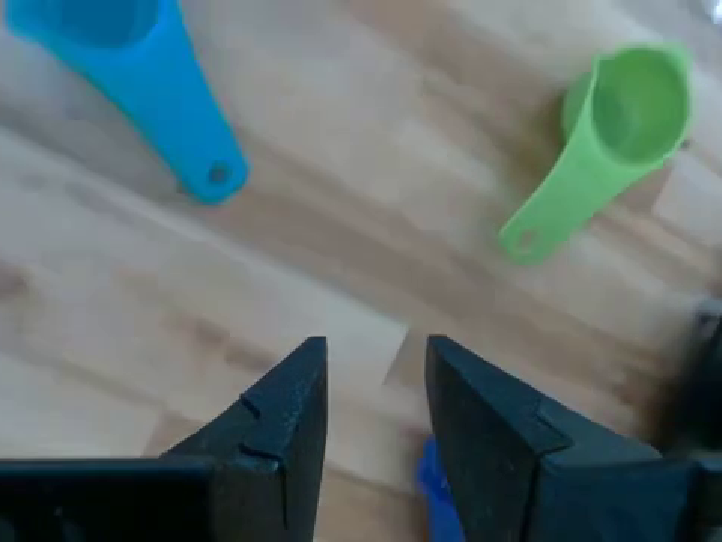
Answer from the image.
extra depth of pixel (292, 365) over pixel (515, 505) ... 2.1 cm
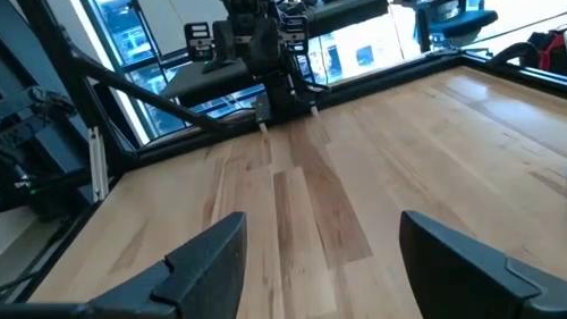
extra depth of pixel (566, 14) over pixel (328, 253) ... 247.2 cm
